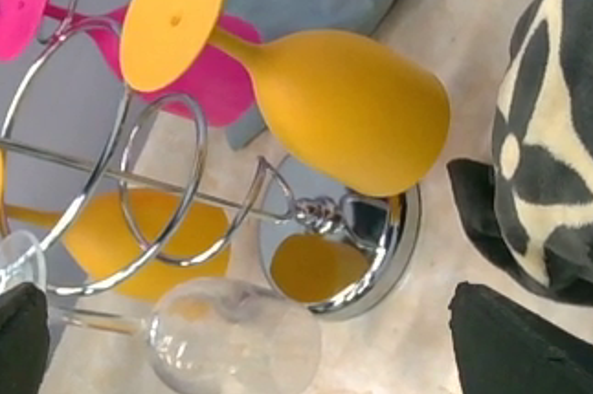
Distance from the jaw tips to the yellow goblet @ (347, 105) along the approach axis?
188 mm
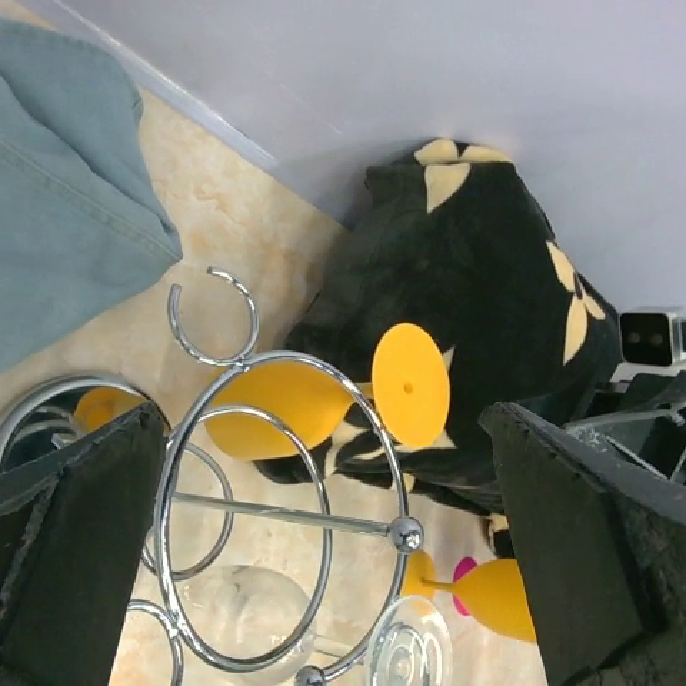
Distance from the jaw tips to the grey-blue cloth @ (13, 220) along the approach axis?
228 mm
